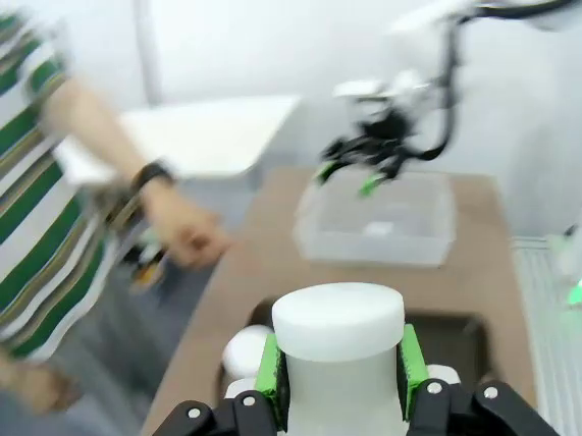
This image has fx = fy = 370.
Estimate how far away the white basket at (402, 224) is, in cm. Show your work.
Actual span ≈ 29.8 cm
Edges: (296, 212), (454, 220)
Span in the image = √((454 − 296)² + (220 − 212)²) = 158 px
Depth = focal length × actual span / span in the image = 370 × 29.8 / 158 = 69.8 cm
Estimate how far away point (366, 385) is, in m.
0.12
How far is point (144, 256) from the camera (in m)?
1.93
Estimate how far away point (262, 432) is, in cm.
8.7
